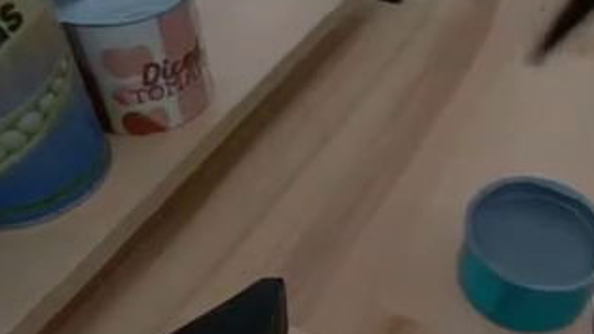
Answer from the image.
what is distance of the spot at pixel column 454, row 40 to the camera
A. 0.431 m
B. 0.273 m
A.

Please report the distance between the lens and the spot at pixel column 327, row 69.
A. 0.412 m
B. 0.216 m
A.

distance from camera to the spot at pixel column 297, row 18?
A. 0.377 m
B. 0.267 m
A.

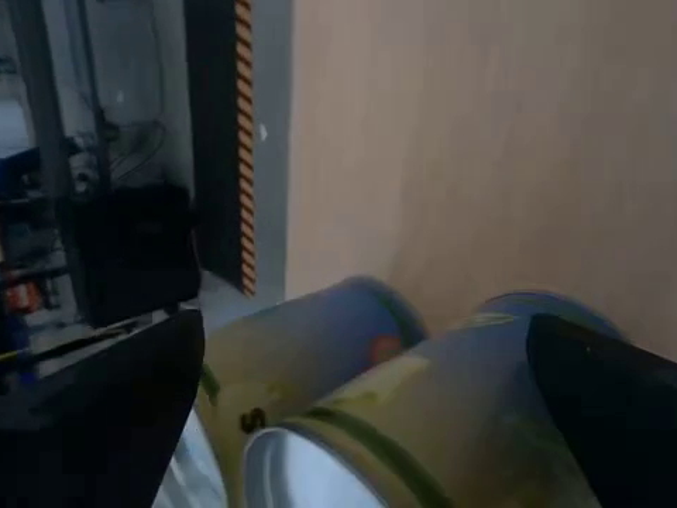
what is distance of the spot at pixel column 28, row 185 to the camera
A. 2.026 m
B. 3.510 m
A.

Please report the distance between the lens and the spot at pixel column 521, row 38.
A. 0.133 m
B. 0.284 m
A.

distance from camera to the spot at pixel column 10, row 354?
A. 0.693 m
B. 1.211 m
C. 2.119 m
C.

